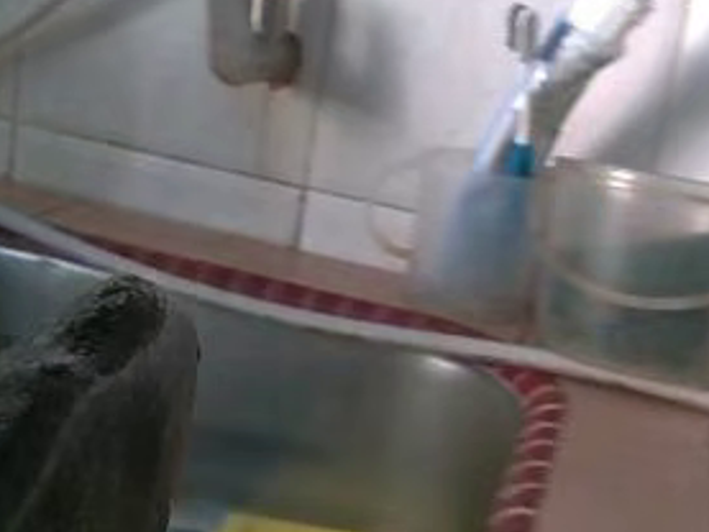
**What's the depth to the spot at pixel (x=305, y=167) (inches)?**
Roughly 23.5 inches.

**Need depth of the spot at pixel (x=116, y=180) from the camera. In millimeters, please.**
Roughly 631 millimeters.

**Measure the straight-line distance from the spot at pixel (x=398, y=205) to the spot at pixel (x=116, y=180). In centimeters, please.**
Roughly 17.3 centimeters.

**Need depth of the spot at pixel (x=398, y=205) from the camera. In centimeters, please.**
Roughly 58.6 centimeters.

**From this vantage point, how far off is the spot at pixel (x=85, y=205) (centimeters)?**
Roughly 62.2 centimeters.

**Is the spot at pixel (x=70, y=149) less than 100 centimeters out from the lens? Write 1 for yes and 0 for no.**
1

